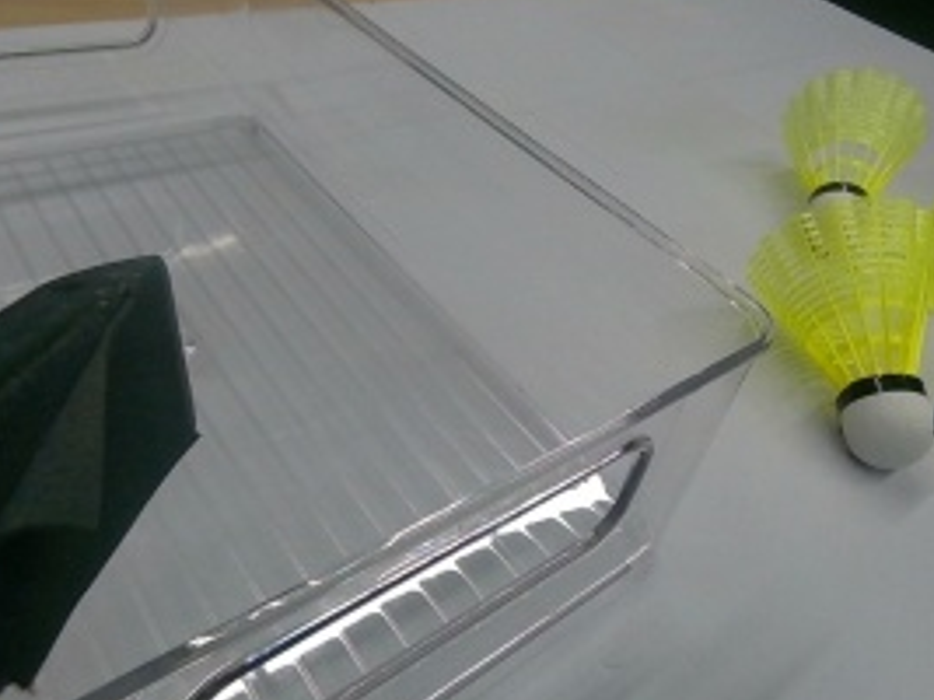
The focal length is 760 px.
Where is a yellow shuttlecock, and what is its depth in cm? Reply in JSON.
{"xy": [841, 271], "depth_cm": 24.9}
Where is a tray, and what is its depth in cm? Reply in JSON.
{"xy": [470, 351], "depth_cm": 24.5}
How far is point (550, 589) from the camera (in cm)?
18.4
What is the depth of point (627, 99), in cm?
42.0
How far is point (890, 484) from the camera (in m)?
0.233
